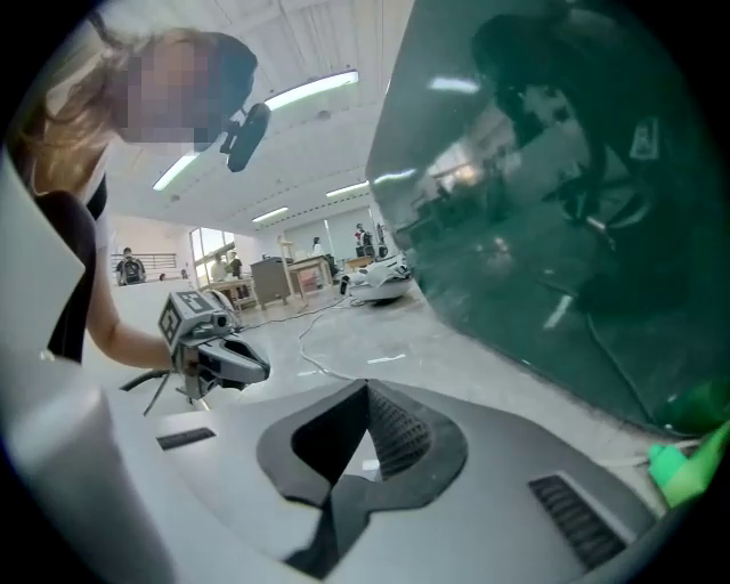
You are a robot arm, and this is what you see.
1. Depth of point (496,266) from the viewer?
8.1 inches, roughly.
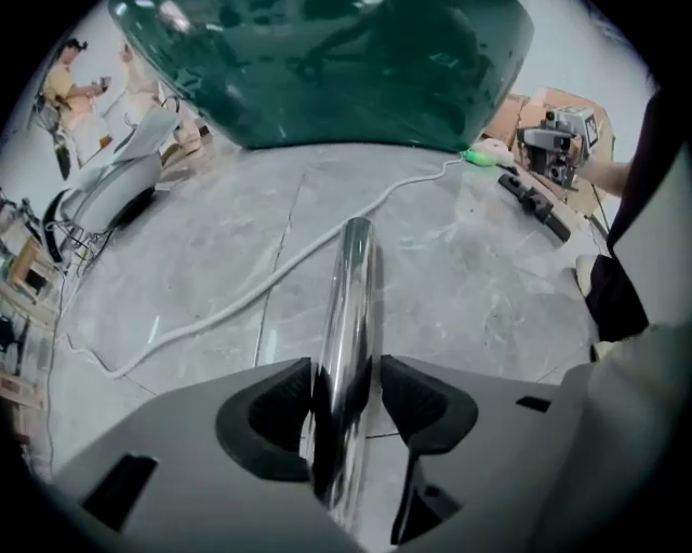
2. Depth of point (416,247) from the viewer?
6.8 inches, roughly.
